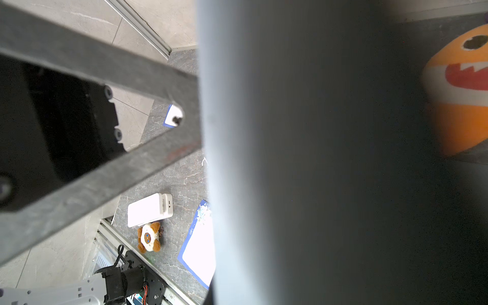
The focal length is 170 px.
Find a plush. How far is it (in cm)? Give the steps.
Location: (148, 232)
Opposite edges: (138, 237), (159, 237)
Apparent size = 159 - 138 = 21 px
True size: about 6.6 cm
Distance from the camera = focal length * true size / apparent size = 170 * 6.6 / 21 = 53.4 cm
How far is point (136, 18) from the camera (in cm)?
63.9
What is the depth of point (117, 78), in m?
0.05
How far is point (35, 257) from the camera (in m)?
0.55
